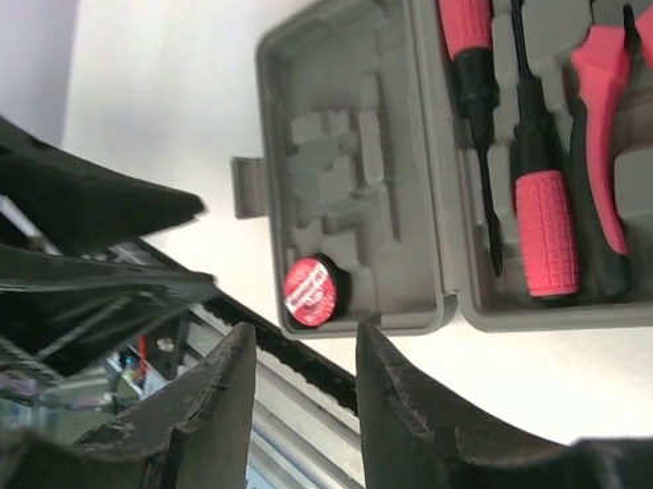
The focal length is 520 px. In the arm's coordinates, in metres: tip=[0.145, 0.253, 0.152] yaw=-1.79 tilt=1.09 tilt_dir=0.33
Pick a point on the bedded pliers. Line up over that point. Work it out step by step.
Bedded pliers: pixel (633, 9)
Where the gripper would land: (494, 303)
Gap right in the picture ~ 0.054 m
Gap up in the picture ~ 0.118 m
Picture right, in the arm's axes = (cos(yaw), sin(yaw)) = (cos(-1.79), sin(-1.79)) = (-0.217, -0.976)
Picture up, in the arm's axes = (-sin(yaw), cos(yaw)) = (0.976, -0.217)
Move = gap right * picture right + gap up * picture up = 0.054 * (-0.217, -0.976) + 0.118 * (0.976, -0.217) = (0.103, -0.078) m
Target = tip + move = (0.145, 0.253) + (0.103, -0.078) = (0.248, 0.175) m
Length of the move = sqrt(0.103**2 + (-0.078)**2) = 0.129 m
Lined up already (within 0.02 m)? 0.129 >= 0.02, so no
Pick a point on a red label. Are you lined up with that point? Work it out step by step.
Red label: pixel (311, 290)
Where the gripper would land: (494, 303)
Gap right in the picture ~ -0.116 m
Gap up in the picture ~ 0.002 m
Picture right, in the arm's axes = (cos(yaw), sin(yaw)) = (cos(-1.79), sin(-1.79)) = (-0.217, -0.976)
Picture up, in the arm's axes = (-sin(yaw), cos(yaw)) = (0.976, -0.217)
Move = gap right * picture right + gap up * picture up = -0.116 * (-0.217, -0.976) + 0.002 * (0.976, -0.217) = (0.027, 0.113) m
Target = tip + move = (0.145, 0.253) + (0.027, 0.113) = (0.172, 0.366) m
Length of the move = sqrt(0.027**2 + 0.113**2) = 0.116 m
Lined up (within 0.02 m)? 0.116 >= 0.02, so no
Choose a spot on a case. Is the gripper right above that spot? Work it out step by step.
Case: pixel (366, 177)
Where the gripper would land: (494, 303)
Gap right in the picture ~ -0.079 m
Gap up in the picture ~ 0.066 m
Picture right, in the arm's axes = (cos(yaw), sin(yaw)) = (cos(-1.79), sin(-1.79)) = (-0.217, -0.976)
Picture up, in the arm's axes = (-sin(yaw), cos(yaw)) = (0.976, -0.217)
Move = gap right * picture right + gap up * picture up = -0.079 * (-0.217, -0.976) + 0.066 * (0.976, -0.217) = (0.082, 0.063) m
Target = tip + move = (0.145, 0.253) + (0.082, 0.063) = (0.227, 0.316) m
Length of the move = sqrt(0.082**2 + 0.063**2) = 0.103 m
Lined up (within 0.02 m)? 0.103 >= 0.02, so no
